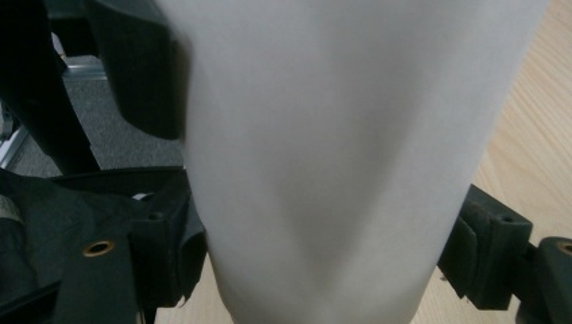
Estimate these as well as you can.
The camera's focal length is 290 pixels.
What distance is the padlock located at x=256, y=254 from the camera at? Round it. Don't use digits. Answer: padlock not found
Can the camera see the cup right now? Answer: yes
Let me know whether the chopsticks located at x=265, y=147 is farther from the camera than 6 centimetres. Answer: can't see any chopsticks
